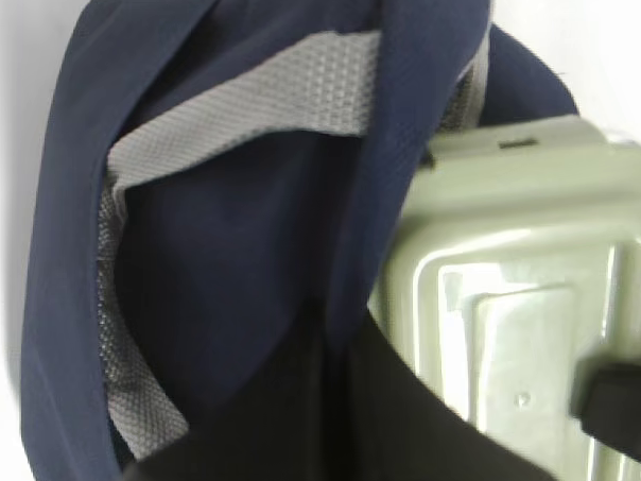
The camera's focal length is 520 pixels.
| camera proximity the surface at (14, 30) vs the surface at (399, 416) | The surface at (399, 416) |
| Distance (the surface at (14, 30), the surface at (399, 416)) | 28.5 centimetres |
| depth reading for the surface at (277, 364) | 8.8 centimetres |
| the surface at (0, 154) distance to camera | 27.2 centimetres |
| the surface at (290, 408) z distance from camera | 7.4 centimetres |
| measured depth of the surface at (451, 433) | 6.9 centimetres |
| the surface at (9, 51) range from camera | 26.6 centimetres |
